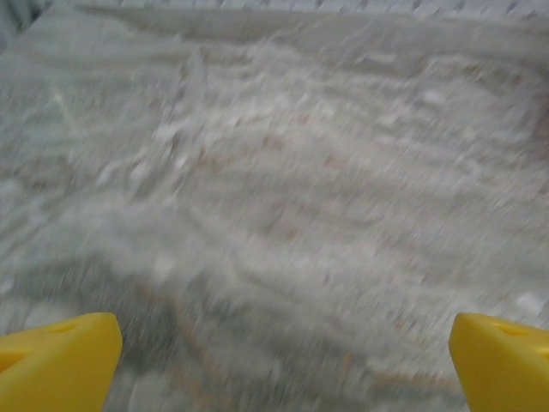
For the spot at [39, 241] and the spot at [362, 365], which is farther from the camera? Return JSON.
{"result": "spot at [39, 241]"}
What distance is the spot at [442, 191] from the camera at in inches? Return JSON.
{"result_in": 8.0}
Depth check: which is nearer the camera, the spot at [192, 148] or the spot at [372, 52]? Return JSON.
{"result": "spot at [192, 148]"}
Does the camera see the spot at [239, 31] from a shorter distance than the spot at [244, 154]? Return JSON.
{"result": false}
